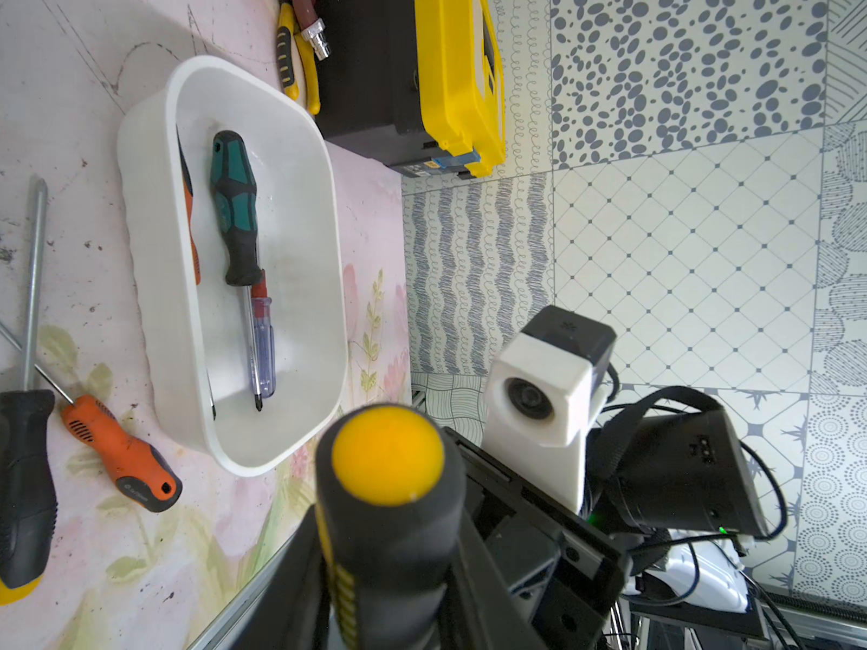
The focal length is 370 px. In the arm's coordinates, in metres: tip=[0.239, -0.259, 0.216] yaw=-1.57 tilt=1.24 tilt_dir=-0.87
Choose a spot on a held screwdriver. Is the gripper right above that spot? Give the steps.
Held screwdriver: pixel (388, 507)
Going straight down, the gripper lands at: (25, 465)
Gap right in the image ~ -0.039 m (measured parallel to the ground, though from here the point appears right of the landing spot)
Gap up in the image ~ 0.015 m (measured parallel to the ground, though from here the point appears below the landing spot)
Image right, in the arm's axes = (cos(yaw), sin(yaw)) = (cos(-1.57), sin(-1.57)) = (0.001, -1.000)
Image up, in the arm's axes = (-sin(yaw), cos(yaw)) = (1.000, 0.001)
Move = gap right * image right + gap up * image up = -0.039 * (0.001, -1.000) + 0.015 * (1.000, 0.001) = (0.015, 0.039) m
New position = tip + move = (0.239, -0.259) + (0.015, 0.039) = (0.254, -0.220) m
Distance to move = sqrt(0.015**2 + 0.039**2) = 0.042 m
Lined up (within 0.02 m)? 0.042 >= 0.02, so no
